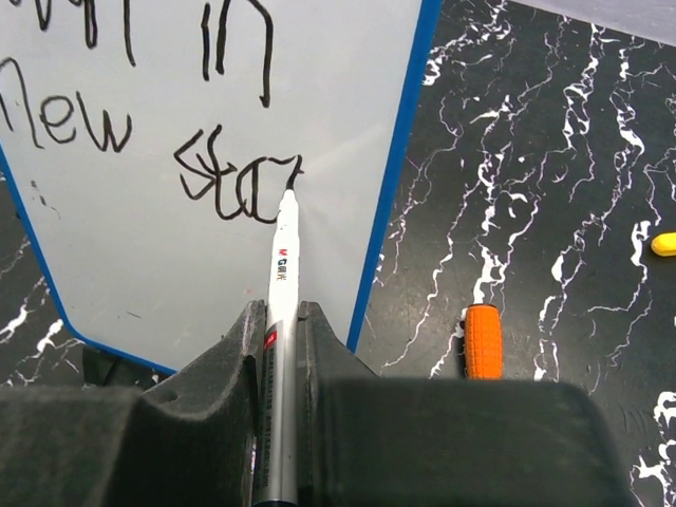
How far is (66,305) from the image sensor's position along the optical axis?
30.4cm

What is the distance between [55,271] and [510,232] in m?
0.363

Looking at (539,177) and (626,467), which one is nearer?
(626,467)

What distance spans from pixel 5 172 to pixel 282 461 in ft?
0.794

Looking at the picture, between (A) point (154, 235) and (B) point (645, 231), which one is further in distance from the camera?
(B) point (645, 231)

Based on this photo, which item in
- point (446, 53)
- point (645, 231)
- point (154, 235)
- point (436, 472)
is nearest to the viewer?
point (436, 472)

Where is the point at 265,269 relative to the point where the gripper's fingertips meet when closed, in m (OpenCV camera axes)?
(-0.020, -0.011, 0.085)

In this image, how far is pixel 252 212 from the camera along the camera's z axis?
21.1 cm

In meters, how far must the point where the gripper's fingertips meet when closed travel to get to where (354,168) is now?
0.068

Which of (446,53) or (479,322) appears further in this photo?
(446,53)

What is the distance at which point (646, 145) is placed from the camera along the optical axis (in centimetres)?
47.9

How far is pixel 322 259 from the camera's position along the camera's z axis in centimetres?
21.9

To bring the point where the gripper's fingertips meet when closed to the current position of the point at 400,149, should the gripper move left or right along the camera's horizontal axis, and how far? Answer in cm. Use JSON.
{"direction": "right", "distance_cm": 4.1}

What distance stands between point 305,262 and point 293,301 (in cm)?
8.2

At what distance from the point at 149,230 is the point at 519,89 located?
1.446ft

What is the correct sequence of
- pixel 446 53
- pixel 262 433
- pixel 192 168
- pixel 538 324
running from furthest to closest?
pixel 446 53, pixel 538 324, pixel 192 168, pixel 262 433

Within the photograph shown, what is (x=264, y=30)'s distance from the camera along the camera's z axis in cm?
15.9

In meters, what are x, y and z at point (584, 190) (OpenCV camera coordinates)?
(0.232, -0.059, 0.447)

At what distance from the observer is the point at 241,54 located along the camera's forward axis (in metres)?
0.166

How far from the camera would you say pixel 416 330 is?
0.368 metres

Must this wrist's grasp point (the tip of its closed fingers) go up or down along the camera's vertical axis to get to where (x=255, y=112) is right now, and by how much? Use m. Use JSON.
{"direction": "up", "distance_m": 0.075}

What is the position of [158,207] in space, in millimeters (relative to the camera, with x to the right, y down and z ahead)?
(-90, -23, 225)

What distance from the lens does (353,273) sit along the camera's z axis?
0.219 meters

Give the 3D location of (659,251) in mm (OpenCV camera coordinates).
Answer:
(275, -1, 408)

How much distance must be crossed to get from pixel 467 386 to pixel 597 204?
1.535 feet

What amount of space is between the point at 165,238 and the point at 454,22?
0.491 metres

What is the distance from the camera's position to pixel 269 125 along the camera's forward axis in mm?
181
